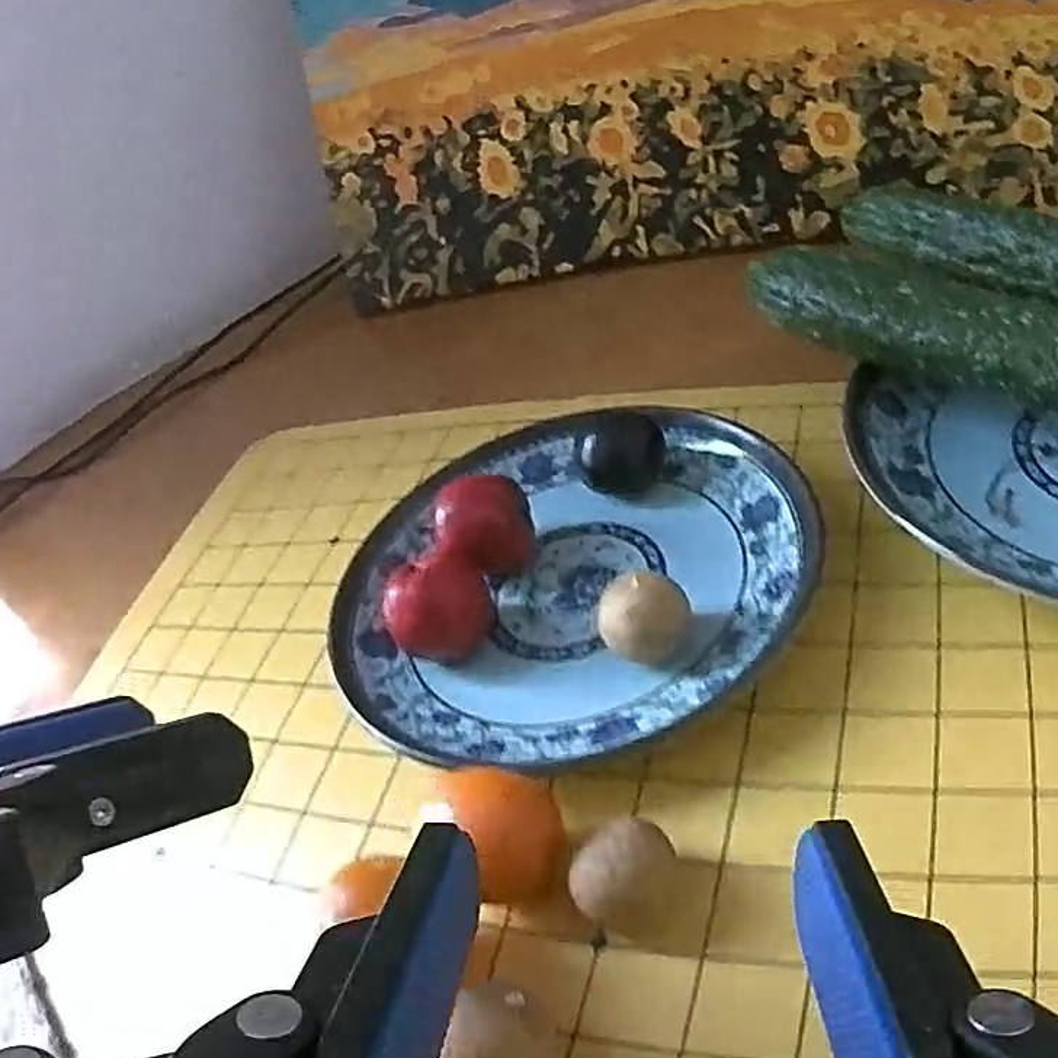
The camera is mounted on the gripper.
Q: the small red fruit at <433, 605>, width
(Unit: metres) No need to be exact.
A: From the image, the width of the small red fruit at <433, 605> is estimated at 0.03 m.
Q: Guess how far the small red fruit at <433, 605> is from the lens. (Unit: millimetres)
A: The small red fruit at <433, 605> sits 239 mm from the camera.
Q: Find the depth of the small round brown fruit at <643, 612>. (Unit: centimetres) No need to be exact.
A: The camera is separated from the small round brown fruit at <643, 612> by 22 cm.
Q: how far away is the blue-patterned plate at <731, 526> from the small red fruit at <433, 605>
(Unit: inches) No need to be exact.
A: Between the small red fruit at <433, 605> and the blue-patterned plate at <731, 526>, the distance is 4 in.
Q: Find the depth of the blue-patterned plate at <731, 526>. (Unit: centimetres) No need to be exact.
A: The blue-patterned plate at <731, 526> has a depth from the camera of 27 cm.
